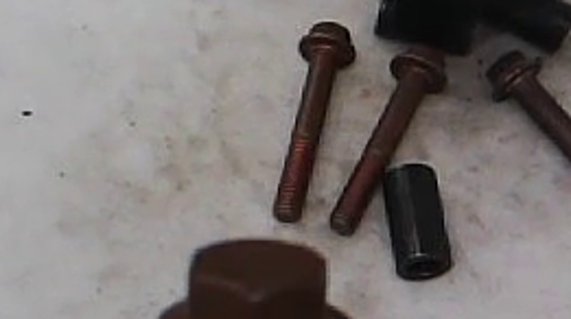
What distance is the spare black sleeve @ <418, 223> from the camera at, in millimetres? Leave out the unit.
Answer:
336
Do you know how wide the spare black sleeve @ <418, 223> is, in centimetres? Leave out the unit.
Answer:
1.8
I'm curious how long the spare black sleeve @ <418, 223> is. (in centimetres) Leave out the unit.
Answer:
3.7
